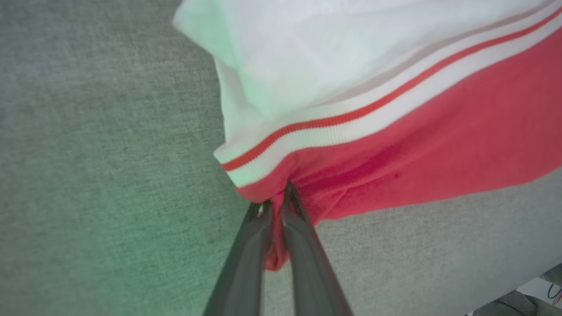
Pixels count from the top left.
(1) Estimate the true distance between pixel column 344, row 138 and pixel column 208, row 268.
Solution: 9.0 cm
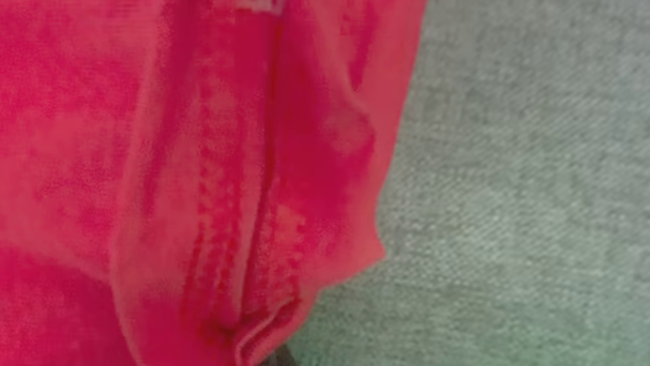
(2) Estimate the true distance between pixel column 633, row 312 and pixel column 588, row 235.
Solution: 1.3 cm
